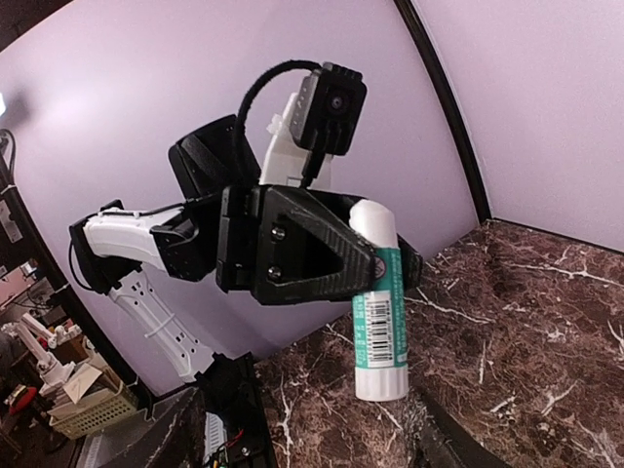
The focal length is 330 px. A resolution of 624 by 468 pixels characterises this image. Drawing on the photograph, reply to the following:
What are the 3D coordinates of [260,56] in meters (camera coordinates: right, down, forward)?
(-0.089, -0.377, 0.634)

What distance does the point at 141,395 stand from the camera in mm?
694

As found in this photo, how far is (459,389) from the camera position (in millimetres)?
416

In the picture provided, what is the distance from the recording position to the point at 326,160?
0.21 meters

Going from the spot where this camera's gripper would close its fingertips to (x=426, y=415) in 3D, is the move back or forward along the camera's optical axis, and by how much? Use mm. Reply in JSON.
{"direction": "back", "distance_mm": 21}

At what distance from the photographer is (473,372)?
429 mm

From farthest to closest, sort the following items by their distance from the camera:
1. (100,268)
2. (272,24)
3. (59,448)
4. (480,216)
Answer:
(59,448), (480,216), (272,24), (100,268)

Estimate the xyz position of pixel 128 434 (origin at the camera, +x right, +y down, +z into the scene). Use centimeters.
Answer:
(-41.2, 47.1, 61.7)

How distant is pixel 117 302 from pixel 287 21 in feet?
2.13

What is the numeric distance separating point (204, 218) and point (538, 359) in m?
0.48

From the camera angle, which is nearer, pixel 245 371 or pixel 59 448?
pixel 245 371

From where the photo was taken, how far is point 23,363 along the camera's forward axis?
207.1 centimetres

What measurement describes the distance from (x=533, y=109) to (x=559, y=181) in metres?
0.16

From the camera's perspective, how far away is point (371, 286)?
0.13 metres

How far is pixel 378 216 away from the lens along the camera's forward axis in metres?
0.15

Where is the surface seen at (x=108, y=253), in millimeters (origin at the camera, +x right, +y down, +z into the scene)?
(-266, 25, 406)

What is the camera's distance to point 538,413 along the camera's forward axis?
1.012 feet

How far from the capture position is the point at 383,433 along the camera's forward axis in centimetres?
41.1

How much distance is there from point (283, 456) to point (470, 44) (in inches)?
34.66

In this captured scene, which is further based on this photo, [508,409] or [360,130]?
[360,130]

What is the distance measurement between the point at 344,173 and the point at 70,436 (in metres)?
1.01

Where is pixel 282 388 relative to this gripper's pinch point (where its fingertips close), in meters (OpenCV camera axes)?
(-0.040, 0.245, 0.505)

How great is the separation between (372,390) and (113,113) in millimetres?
687

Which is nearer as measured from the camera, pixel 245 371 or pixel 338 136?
pixel 338 136

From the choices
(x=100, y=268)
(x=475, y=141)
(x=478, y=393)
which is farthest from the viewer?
(x=475, y=141)

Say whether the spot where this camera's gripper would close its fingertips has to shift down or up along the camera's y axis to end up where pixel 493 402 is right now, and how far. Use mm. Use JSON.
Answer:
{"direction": "down", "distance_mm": 176}

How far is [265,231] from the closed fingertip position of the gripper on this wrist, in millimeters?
103
